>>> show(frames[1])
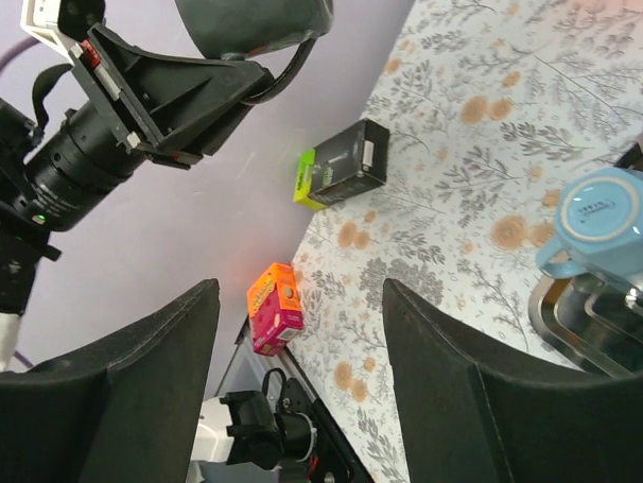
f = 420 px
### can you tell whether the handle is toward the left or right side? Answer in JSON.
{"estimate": "right"}

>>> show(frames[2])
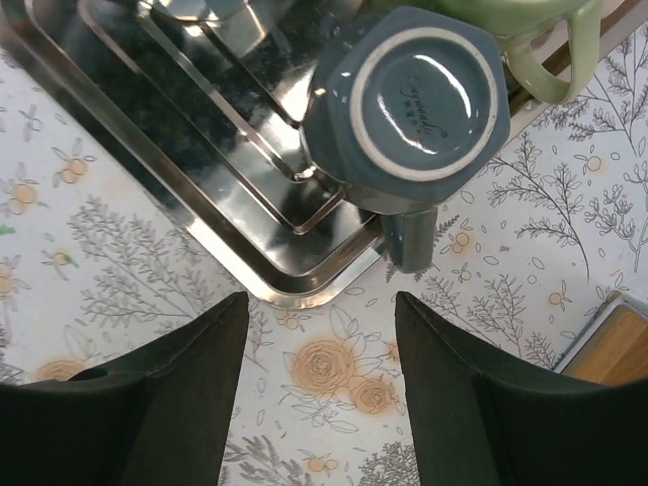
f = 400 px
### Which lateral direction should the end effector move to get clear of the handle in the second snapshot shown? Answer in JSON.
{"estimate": "left"}

